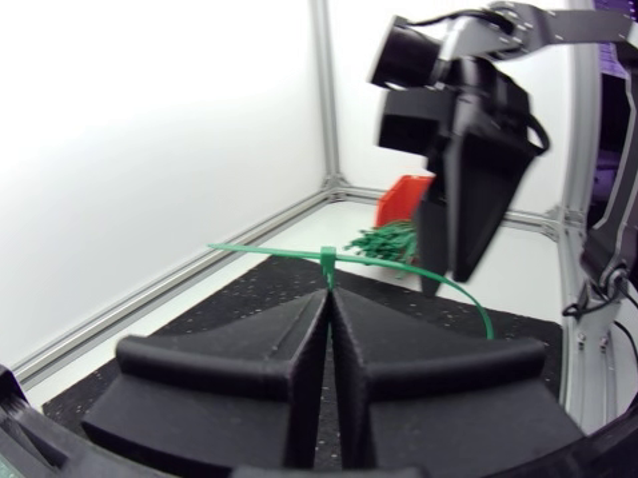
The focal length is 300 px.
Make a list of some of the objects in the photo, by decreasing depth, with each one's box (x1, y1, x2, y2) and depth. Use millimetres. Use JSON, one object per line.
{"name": "red plastic bin", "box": [375, 175, 432, 227], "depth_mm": 691}
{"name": "black speckled mat", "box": [43, 256, 562, 469], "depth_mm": 565}

